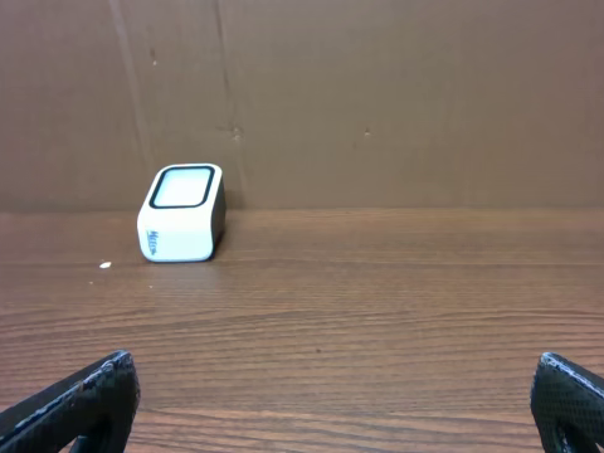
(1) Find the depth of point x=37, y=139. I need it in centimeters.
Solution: 66.0 cm
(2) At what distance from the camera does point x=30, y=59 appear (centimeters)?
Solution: 60.5 cm
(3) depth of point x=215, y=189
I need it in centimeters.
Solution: 53.4 cm
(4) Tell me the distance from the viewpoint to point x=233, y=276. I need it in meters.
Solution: 0.482 m
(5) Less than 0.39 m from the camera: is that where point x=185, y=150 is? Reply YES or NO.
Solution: NO
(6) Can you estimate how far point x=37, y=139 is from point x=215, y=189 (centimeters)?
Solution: 33.7 cm
